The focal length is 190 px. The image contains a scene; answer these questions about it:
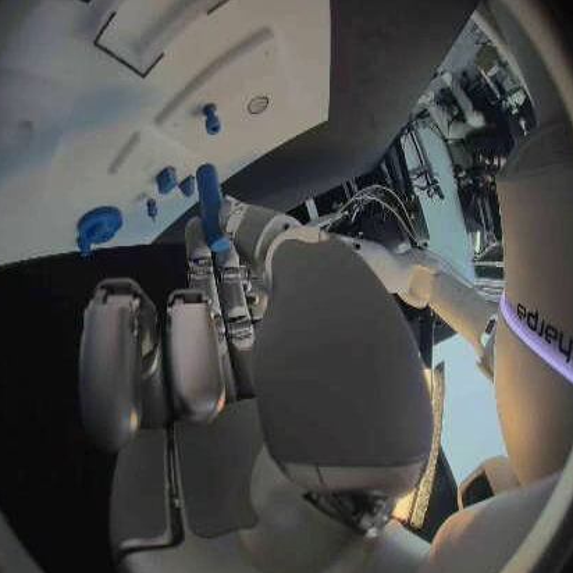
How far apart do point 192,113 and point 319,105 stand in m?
0.16

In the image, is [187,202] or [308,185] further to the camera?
[308,185]

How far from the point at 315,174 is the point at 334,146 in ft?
0.37

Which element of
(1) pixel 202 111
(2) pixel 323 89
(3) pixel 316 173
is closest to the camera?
(1) pixel 202 111

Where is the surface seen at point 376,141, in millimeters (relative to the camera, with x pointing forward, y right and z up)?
(375, 220, 277)

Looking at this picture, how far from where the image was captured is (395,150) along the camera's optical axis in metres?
0.48

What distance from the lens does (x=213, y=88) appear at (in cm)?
11.3

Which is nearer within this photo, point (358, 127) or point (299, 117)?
point (299, 117)

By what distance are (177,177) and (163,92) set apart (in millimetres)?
109

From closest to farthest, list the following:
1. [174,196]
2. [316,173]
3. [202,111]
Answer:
[202,111] < [174,196] < [316,173]

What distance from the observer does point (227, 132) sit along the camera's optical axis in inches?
6.88

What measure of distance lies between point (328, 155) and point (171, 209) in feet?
1.08

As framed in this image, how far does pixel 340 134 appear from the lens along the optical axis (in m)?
0.30

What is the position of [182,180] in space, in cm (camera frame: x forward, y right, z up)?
(20.7, -13.3, 11.3)

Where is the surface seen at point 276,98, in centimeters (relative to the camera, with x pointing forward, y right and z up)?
(16.1, -0.8, 16.0)

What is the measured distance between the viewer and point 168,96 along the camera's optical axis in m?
0.10

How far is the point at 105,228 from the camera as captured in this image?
0.17 metres

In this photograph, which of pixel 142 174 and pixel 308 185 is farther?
pixel 308 185

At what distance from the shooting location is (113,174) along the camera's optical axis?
0.412 feet

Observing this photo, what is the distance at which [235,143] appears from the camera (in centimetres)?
20.3

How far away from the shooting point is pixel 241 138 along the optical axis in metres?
0.20

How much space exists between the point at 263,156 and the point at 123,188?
204 mm

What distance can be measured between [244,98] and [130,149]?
0.375 feet
